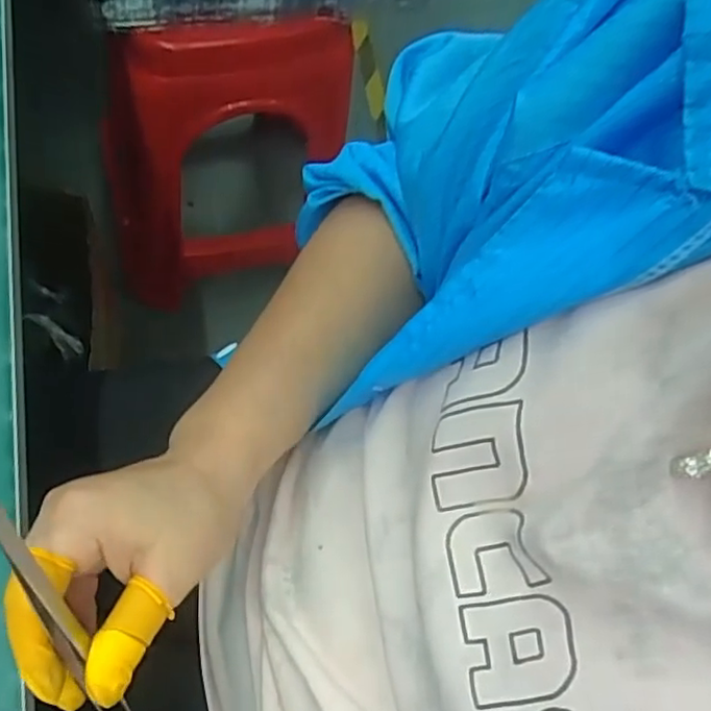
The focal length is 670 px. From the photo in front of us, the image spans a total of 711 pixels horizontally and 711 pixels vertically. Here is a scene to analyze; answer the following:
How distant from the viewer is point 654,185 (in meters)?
0.215

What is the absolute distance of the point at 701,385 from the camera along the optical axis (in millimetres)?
204

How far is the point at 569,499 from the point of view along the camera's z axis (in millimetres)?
215

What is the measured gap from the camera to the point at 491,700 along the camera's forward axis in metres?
0.210

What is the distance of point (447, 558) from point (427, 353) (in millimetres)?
75

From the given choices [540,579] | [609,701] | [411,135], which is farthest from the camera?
[411,135]

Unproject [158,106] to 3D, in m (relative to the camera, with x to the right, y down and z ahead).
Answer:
(-0.256, -0.303, 0.864)

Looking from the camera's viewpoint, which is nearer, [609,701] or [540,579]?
[609,701]

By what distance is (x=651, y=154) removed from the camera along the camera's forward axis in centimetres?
24.2

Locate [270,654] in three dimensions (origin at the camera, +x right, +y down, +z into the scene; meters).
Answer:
(-0.042, 0.147, 0.309)

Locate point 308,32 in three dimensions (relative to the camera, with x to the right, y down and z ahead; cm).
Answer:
(-7.1, -36.4, 86.0)

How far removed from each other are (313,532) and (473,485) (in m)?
0.108

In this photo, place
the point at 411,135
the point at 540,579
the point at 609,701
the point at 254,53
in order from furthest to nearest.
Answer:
1. the point at 254,53
2. the point at 411,135
3. the point at 540,579
4. the point at 609,701

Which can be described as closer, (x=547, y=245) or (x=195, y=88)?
(x=547, y=245)

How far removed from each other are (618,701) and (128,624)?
0.162 m

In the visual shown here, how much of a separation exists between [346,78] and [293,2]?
133mm

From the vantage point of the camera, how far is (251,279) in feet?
3.907

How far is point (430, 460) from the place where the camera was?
0.821 ft

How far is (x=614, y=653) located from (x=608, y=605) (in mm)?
14

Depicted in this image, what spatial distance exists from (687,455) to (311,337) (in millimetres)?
179

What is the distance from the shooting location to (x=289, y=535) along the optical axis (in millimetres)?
338

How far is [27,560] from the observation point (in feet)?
0.667
